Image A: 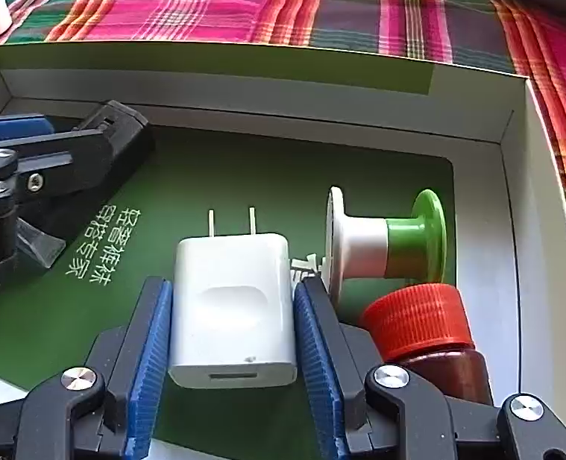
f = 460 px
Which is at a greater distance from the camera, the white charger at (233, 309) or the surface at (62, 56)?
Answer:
The surface at (62, 56)
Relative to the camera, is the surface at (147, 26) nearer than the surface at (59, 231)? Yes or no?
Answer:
No
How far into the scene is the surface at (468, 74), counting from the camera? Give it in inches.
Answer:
6 inches
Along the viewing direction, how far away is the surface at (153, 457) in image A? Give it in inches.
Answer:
4 inches
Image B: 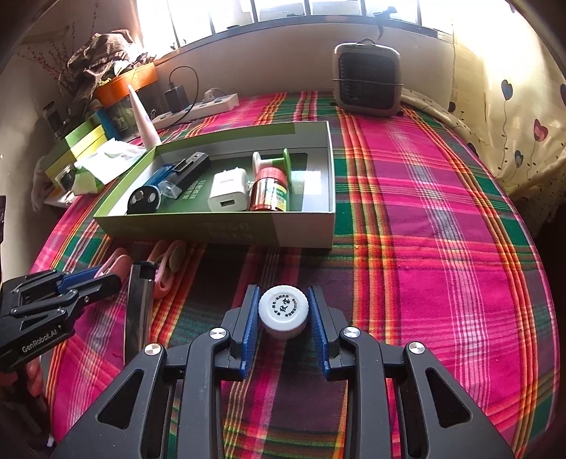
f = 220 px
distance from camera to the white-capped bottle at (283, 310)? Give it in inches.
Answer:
4 inches
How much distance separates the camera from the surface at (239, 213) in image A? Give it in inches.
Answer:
6 inches
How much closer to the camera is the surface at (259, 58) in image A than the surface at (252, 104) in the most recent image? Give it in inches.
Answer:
10 inches
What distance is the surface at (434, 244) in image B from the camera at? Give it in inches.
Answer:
5 inches
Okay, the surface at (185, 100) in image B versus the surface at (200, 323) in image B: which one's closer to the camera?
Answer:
The surface at (200, 323) in image B
